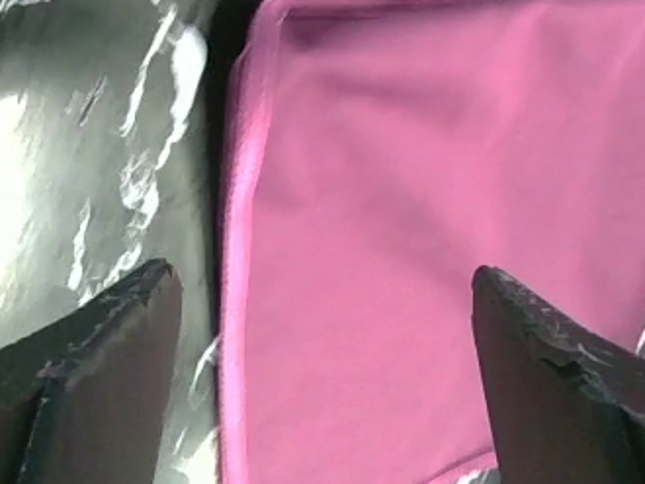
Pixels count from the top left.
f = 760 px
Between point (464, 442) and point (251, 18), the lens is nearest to point (251, 18).
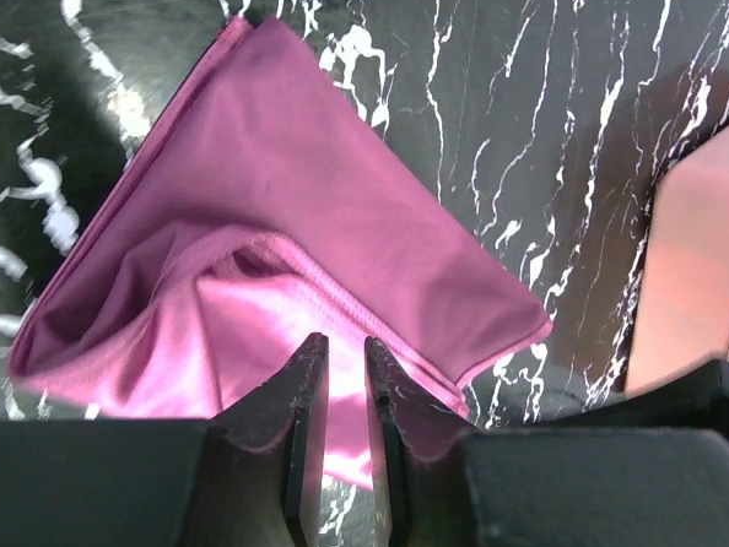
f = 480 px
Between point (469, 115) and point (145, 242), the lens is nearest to point (145, 242).
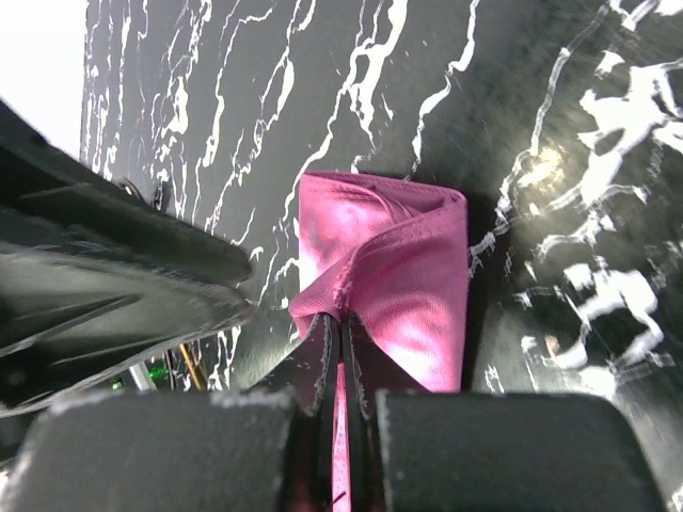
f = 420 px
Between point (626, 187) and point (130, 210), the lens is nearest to point (626, 187).
